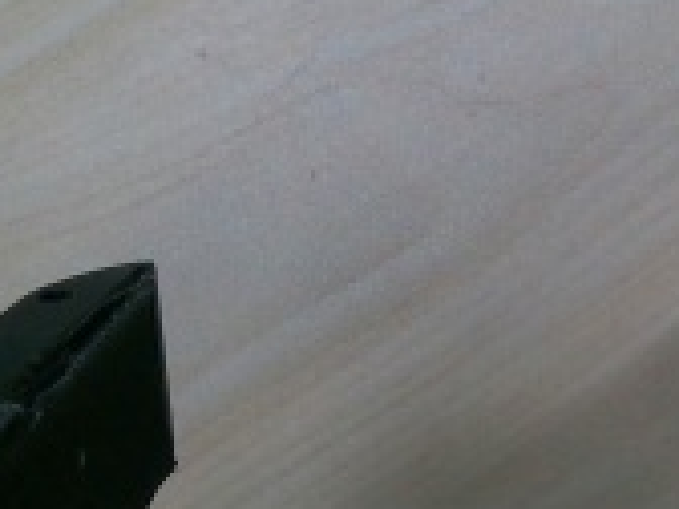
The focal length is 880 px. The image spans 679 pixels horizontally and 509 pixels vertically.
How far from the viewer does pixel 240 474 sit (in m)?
0.140

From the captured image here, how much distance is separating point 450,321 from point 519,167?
2.6cm

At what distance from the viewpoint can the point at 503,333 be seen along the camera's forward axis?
131mm

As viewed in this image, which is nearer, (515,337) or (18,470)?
(18,470)

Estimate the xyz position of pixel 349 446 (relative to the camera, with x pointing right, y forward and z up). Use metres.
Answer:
(0.002, 0.136, -0.029)

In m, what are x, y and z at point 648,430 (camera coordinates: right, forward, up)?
(0.045, 0.123, -0.026)

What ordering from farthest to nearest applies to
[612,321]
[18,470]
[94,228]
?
[94,228] → [612,321] → [18,470]

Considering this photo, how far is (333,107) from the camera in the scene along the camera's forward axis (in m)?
0.142

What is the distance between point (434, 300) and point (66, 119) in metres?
0.069

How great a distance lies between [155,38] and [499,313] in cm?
7.3

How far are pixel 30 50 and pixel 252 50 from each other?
0.128 feet

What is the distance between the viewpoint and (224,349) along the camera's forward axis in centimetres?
14.3

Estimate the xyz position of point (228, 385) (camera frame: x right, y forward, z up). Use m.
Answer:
(-0.017, 0.142, -0.021)

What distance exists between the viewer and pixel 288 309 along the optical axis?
14.1 centimetres

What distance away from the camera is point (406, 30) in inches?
5.52

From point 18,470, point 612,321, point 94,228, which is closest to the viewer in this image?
point 18,470

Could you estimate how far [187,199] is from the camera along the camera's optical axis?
5.80 inches

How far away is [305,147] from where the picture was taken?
143 mm

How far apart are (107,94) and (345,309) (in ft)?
0.178

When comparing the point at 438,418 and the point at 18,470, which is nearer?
the point at 18,470

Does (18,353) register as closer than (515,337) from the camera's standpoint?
Yes

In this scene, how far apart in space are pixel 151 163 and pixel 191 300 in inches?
0.93

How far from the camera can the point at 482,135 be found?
0.442ft
